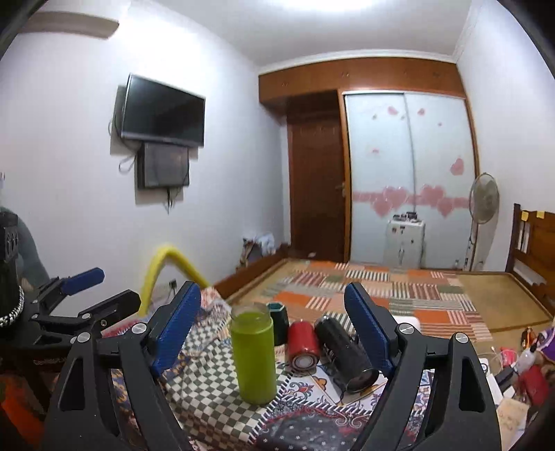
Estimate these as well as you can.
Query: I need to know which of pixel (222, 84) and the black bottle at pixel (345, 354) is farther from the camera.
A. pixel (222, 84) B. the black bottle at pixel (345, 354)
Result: A
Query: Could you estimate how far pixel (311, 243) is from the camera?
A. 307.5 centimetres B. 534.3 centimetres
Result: A
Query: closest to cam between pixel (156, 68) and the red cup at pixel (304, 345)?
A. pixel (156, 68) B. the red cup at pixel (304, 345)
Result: B
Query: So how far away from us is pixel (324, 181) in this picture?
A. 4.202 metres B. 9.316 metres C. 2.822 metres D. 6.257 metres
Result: C
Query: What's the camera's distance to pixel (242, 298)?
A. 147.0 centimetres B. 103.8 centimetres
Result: B
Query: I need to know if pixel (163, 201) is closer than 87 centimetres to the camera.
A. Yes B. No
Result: B
